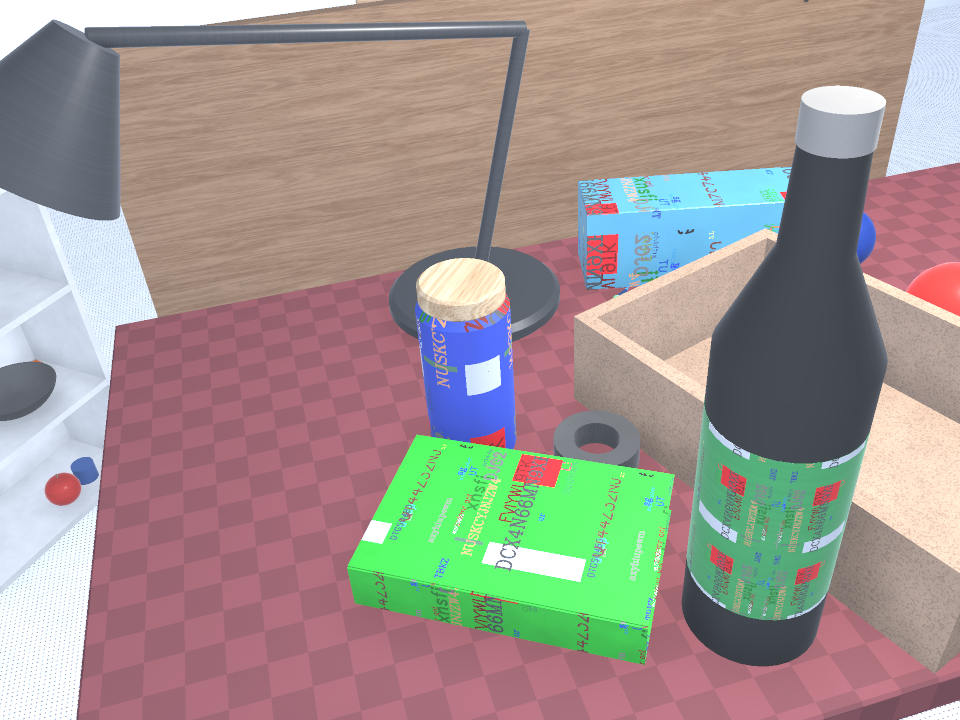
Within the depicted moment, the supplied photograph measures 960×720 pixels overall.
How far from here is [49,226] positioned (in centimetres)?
155.2

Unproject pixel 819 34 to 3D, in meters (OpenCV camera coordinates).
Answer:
(0.437, -0.419, 1.142)

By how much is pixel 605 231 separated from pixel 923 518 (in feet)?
1.119

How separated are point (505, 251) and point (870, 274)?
0.328 meters

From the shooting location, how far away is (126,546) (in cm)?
58.1

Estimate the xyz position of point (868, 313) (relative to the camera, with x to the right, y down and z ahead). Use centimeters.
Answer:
(16.3, -2.0, 37.3)

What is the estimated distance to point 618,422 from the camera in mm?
622

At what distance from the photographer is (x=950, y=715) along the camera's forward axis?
1320 millimetres

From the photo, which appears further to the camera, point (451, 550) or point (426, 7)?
point (426, 7)

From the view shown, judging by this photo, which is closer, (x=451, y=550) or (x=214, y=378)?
(x=451, y=550)

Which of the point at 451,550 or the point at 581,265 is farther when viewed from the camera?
the point at 581,265

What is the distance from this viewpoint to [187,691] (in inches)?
19.33

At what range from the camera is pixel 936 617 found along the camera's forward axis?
45.5 centimetres

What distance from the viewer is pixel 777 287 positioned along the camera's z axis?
370 mm

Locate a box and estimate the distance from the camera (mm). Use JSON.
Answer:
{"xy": [670, 220], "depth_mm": 759}

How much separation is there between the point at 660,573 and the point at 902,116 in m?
3.095

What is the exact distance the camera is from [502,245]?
46.87 inches

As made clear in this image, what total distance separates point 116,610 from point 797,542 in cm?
39.6
